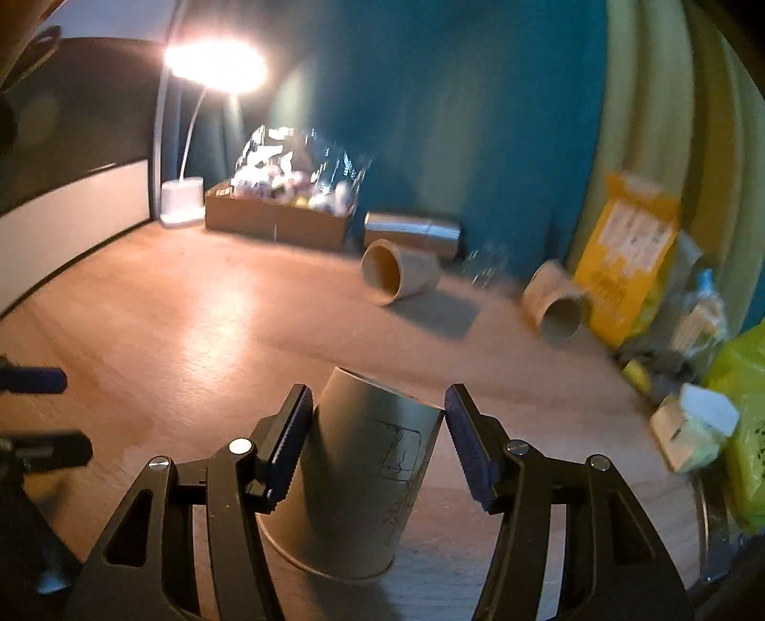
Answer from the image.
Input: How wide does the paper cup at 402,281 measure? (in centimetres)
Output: around 6.3 centimetres
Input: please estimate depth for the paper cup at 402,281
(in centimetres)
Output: around 32.0 centimetres
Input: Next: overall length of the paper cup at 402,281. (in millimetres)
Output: around 98 millimetres
